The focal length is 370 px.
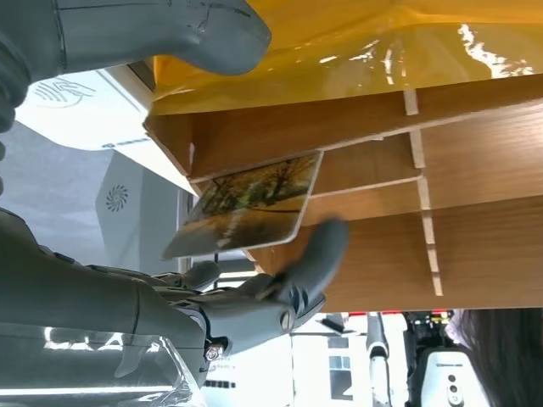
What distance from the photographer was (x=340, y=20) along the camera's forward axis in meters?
0.123

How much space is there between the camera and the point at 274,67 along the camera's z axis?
13.3cm

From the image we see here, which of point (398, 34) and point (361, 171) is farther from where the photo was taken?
point (361, 171)

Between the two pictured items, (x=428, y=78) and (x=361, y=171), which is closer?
(x=428, y=78)

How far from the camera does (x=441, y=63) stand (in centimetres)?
11.4

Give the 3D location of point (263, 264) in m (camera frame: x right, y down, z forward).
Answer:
(-0.006, 0.038, 0.231)

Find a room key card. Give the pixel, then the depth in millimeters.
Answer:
(252, 204), 136 millimeters

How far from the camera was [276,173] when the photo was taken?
148mm

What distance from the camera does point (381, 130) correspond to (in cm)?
13.7

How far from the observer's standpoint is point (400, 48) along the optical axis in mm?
116

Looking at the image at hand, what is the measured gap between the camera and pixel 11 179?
226.1cm

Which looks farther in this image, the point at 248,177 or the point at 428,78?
the point at 248,177

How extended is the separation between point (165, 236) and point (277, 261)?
39.74 inches

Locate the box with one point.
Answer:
(523,238)

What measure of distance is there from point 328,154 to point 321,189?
17 millimetres

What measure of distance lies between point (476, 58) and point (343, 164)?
0.214 feet

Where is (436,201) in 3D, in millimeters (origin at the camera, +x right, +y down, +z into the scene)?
(102, -1, 234)

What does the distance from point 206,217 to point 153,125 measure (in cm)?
4.6

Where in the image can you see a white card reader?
(82, 103)

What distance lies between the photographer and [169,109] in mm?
146
